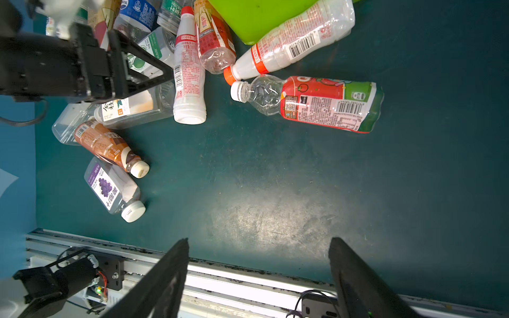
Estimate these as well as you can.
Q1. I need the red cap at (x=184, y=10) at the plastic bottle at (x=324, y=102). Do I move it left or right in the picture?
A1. Right.

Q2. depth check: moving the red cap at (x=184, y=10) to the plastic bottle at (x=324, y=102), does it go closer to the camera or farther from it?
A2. Closer.

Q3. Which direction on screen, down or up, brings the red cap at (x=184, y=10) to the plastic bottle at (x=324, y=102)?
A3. Down.

